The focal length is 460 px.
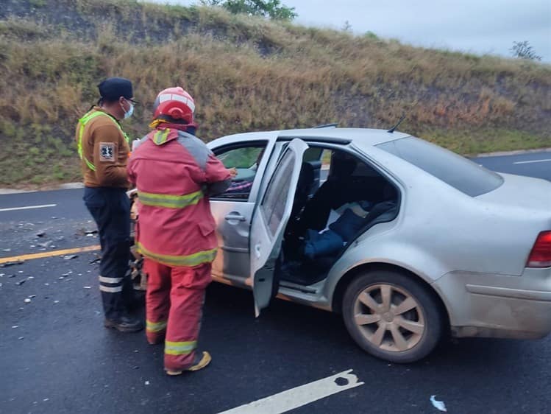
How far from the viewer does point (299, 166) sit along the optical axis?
282 centimetres

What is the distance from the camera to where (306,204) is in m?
4.05

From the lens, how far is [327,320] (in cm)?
362

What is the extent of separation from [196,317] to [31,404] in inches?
41.5

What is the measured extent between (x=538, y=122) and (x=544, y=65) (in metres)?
7.10

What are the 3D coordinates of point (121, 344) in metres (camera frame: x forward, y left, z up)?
(3.34, 1.11, -0.99)

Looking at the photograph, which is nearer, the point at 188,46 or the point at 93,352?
the point at 93,352

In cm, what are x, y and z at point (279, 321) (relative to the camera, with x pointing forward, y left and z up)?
(362, -3, -90)

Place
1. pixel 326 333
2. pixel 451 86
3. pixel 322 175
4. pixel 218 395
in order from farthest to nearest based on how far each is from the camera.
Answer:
pixel 451 86 → pixel 322 175 → pixel 326 333 → pixel 218 395

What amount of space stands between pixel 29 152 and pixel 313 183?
31.0ft

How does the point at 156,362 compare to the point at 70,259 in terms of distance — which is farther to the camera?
the point at 70,259

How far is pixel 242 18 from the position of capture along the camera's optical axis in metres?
20.6

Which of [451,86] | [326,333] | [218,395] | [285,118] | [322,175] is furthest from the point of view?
[451,86]

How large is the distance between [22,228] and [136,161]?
4.31 metres

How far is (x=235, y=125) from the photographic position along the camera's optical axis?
15072 mm

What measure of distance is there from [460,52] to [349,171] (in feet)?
76.7

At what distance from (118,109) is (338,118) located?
48.1 feet

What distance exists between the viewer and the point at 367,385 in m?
2.81

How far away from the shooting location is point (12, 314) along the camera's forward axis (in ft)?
12.3

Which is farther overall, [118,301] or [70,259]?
[70,259]

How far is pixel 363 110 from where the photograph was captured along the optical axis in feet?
59.8

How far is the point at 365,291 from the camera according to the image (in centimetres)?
300

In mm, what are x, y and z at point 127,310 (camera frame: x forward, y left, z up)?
(3780, 1212, -848)
